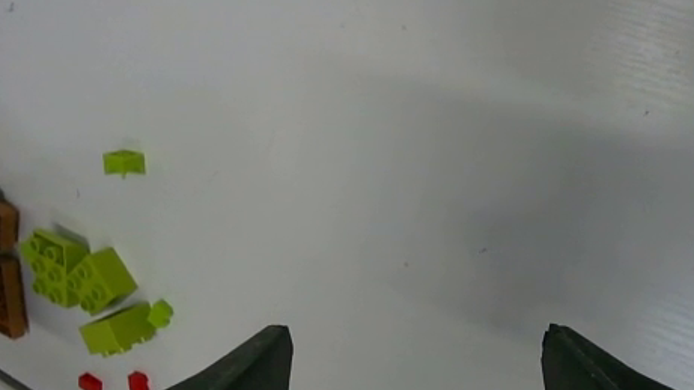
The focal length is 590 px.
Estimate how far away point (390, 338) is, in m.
0.306
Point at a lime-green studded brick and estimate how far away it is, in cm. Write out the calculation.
Pixel: (103, 280)
Edge pixels: (76, 295), (123, 265)
Apparent span = √((123 − 76)² + (295 − 265)²) = 56 px
Physical span ≈ 3.7 cm
Distance from the camera = focal length × physical span / apparent span = 590 × 3.7 / 56 = 39.0 cm
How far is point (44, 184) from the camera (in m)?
0.394
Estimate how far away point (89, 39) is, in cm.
33.8
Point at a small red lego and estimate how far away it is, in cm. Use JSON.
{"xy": [136, 378], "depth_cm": 40.7}
